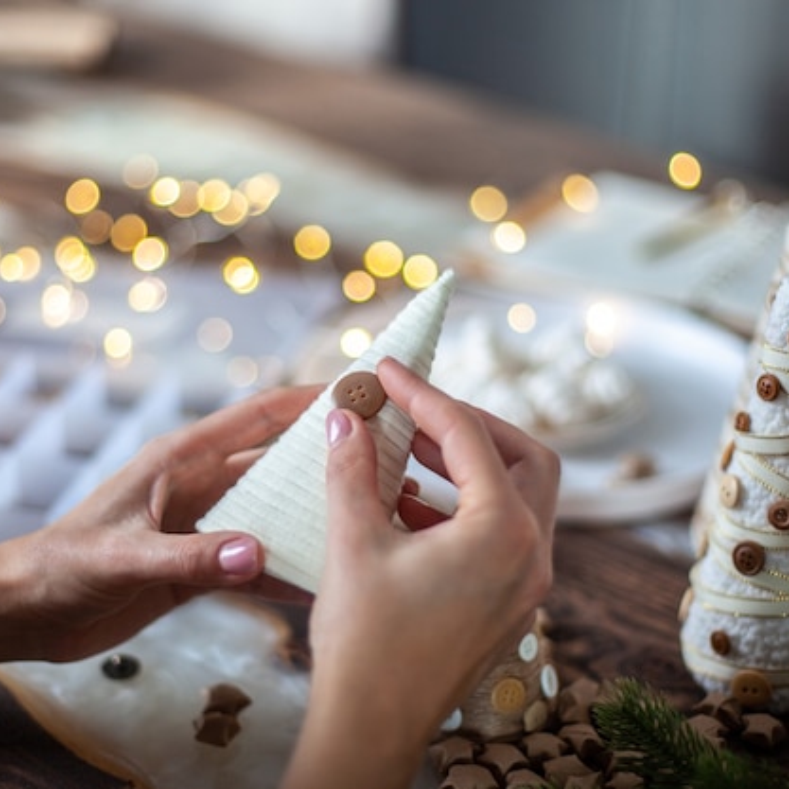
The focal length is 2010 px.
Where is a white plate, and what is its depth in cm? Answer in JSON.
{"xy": [663, 377], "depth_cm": 129.7}
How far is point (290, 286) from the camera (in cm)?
144.3
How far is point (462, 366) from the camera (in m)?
1.218
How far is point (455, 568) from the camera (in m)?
0.825
